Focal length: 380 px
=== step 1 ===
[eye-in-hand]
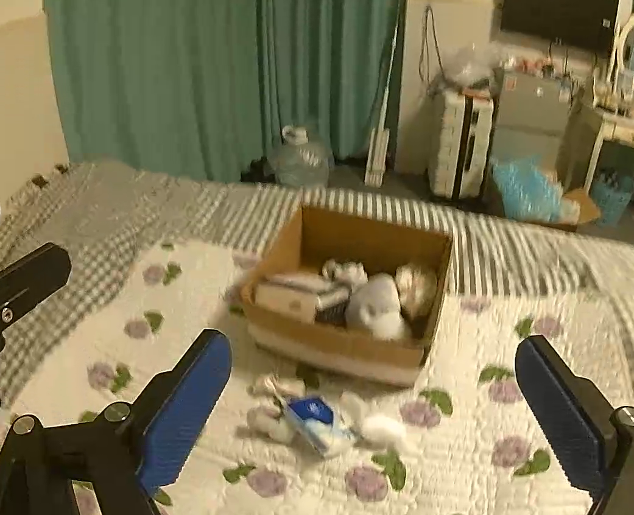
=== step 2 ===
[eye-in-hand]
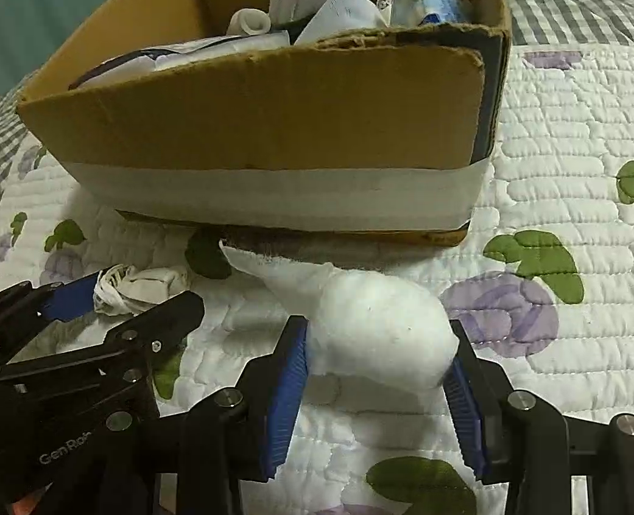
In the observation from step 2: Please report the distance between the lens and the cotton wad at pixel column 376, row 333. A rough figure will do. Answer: 10 centimeters
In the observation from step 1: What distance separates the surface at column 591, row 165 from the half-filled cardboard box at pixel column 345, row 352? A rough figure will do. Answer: 197 centimeters
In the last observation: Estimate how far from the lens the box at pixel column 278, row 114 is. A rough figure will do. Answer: 10 centimeters
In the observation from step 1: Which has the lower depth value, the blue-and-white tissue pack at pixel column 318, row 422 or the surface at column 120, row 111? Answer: The blue-and-white tissue pack at pixel column 318, row 422
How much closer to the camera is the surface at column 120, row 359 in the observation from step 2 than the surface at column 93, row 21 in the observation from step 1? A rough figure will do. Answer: 78 centimeters
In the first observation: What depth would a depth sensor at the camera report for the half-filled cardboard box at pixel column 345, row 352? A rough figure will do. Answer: 40 centimeters
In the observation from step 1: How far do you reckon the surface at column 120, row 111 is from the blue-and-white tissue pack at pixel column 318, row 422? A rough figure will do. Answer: 131 centimeters
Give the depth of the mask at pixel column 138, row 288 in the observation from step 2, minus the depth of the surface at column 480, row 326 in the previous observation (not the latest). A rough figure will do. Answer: -32 centimeters
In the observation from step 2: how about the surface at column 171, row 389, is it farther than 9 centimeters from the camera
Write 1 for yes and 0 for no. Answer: 1
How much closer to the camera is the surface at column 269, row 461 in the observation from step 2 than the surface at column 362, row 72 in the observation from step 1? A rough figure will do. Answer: 205 centimeters
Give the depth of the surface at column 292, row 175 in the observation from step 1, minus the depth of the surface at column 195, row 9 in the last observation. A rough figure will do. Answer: 159 centimeters
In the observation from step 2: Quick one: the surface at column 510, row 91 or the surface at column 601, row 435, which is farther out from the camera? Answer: The surface at column 510, row 91
